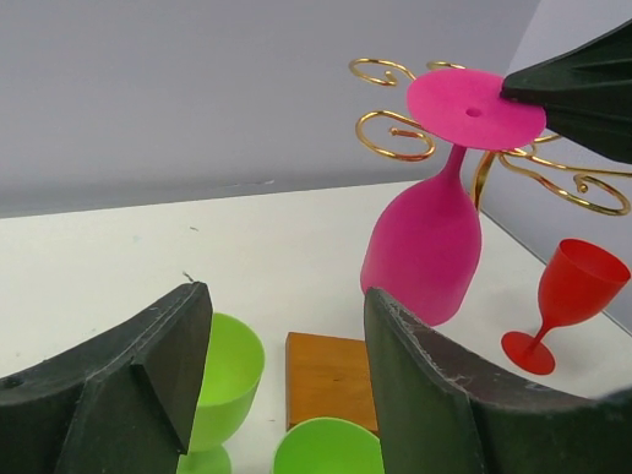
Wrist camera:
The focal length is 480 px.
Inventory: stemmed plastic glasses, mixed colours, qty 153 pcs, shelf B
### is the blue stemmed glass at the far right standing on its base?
The stemmed glass at the far right is standing on its base, but it's red, not blue.

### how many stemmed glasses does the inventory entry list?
153 pcs

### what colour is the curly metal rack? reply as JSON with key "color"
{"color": "gold"}

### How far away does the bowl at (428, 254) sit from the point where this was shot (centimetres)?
Approximately 32.3 cm.

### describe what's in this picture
Black gripper fingers frame a white table with several colourful stemmed glasses, a brown block and a curly metal rack with one glass hanging upside down.

